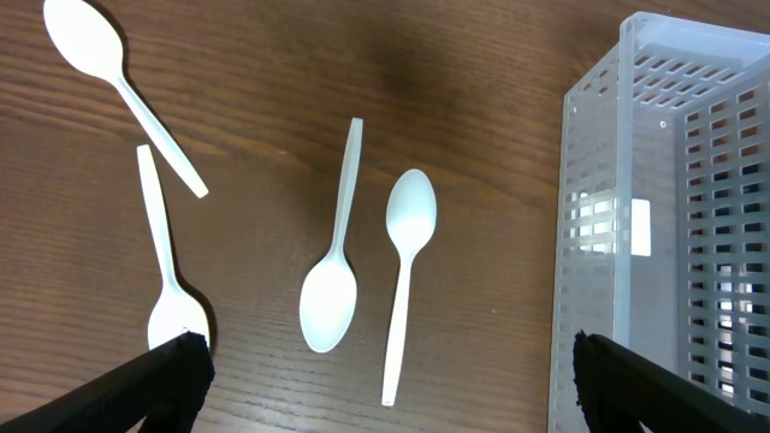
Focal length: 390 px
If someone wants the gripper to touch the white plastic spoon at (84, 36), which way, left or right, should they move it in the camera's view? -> Left.
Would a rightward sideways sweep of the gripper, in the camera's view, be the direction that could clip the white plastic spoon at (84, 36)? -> No.
